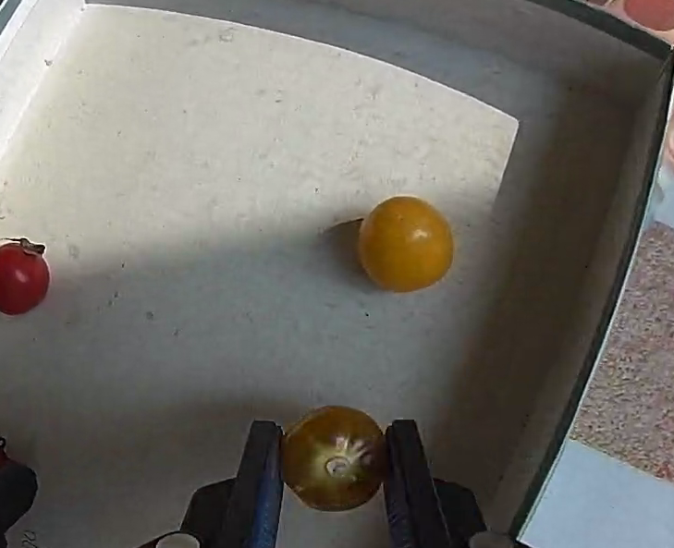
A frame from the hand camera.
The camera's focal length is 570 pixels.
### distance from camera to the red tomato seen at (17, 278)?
15.4 cm

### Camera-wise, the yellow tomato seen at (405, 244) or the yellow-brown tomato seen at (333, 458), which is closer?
the yellow-brown tomato

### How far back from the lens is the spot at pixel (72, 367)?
16.4 cm

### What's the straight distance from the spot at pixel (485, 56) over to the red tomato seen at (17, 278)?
15.6 cm

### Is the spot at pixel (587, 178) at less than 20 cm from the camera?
yes

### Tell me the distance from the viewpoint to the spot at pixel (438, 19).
15.5 cm

